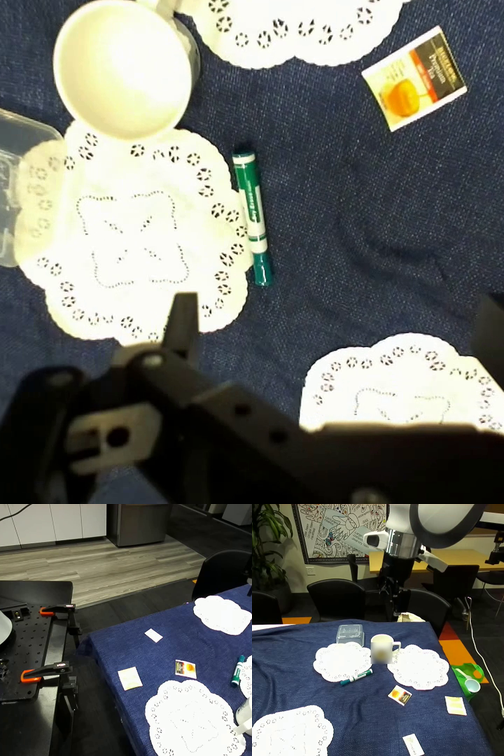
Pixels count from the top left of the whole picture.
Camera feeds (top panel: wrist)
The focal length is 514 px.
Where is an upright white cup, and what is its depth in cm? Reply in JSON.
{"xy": [125, 71], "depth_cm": 35.2}
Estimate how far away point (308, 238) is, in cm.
48.4
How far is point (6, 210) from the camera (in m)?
0.444
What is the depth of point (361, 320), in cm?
51.4
